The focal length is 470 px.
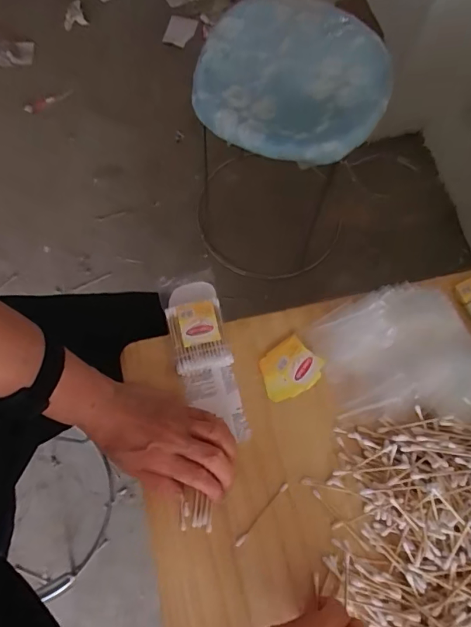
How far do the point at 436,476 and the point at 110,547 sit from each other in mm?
658

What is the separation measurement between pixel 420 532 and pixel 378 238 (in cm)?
77.9

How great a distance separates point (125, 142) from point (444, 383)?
3.203 feet

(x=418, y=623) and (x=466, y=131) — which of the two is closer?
(x=418, y=623)

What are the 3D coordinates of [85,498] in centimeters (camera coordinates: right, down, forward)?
(-28.2, 35.0, 88.3)

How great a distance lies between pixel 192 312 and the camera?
484mm

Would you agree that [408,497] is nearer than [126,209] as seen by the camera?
Yes

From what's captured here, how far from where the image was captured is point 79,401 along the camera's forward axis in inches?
16.06

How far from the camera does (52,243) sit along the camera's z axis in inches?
41.01

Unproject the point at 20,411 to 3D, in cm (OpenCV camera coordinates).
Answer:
(-17.3, 7.9, 37.7)

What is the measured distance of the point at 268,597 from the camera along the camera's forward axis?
1.349 feet

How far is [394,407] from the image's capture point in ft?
1.488

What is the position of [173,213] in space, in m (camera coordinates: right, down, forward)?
(-0.143, -0.230, 1.074)

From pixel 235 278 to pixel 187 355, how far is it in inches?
24.00

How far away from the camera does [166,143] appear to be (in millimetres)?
1130

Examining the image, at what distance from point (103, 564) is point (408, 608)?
2.031 ft

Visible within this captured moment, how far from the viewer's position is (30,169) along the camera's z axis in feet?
3.657

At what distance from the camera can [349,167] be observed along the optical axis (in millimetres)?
1070

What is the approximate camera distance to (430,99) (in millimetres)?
1012

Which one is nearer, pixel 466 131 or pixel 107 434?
pixel 107 434

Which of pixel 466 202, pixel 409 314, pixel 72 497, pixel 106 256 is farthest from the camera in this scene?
pixel 466 202

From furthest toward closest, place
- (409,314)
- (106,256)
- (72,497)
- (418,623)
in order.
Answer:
(106,256), (72,497), (409,314), (418,623)

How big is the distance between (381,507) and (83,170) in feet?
3.329
